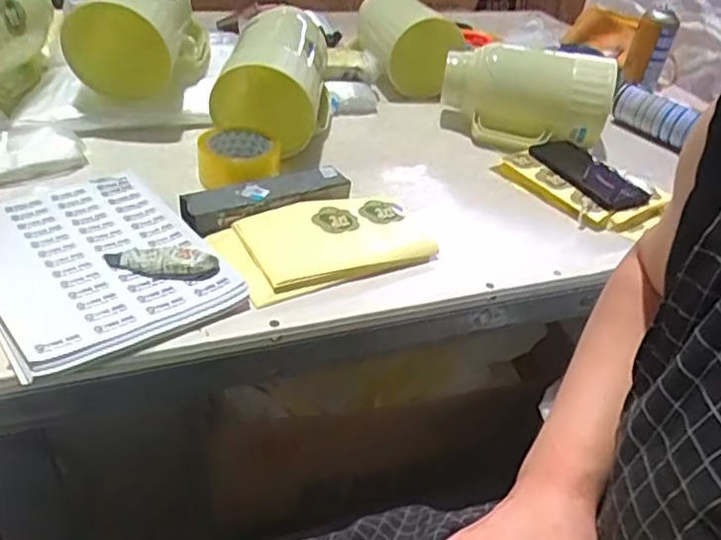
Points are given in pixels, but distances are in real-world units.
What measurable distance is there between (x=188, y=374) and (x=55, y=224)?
23.5 centimetres

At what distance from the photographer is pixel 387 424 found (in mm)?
929

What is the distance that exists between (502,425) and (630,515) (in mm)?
734

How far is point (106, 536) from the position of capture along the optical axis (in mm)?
902

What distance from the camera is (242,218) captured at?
2.376 feet

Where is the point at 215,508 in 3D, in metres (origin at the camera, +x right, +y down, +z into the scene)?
(-0.203, 0.335, 0.904)

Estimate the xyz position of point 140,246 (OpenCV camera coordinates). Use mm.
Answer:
(-226, -24, 661)

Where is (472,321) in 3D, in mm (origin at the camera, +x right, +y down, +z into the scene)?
(124, 57, 713)

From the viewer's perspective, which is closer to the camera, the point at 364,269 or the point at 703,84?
the point at 364,269

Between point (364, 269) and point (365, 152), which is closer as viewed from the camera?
point (364, 269)

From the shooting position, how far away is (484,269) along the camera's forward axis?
0.73 metres

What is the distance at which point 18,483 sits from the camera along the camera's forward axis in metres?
0.85

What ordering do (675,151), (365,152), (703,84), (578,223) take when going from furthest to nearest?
(703,84), (675,151), (365,152), (578,223)

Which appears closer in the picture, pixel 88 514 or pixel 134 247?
pixel 134 247

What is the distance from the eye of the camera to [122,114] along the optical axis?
0.88 metres

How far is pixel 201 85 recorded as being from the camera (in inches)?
35.93

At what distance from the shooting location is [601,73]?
0.93m

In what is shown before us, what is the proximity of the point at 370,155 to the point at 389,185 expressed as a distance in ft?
0.31

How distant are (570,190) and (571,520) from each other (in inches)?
22.13

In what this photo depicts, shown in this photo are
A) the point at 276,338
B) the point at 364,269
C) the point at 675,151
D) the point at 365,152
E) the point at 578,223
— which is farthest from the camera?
the point at 675,151

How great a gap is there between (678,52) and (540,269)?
32.78 inches

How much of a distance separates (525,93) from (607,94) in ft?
0.38

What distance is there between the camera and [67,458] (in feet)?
2.84
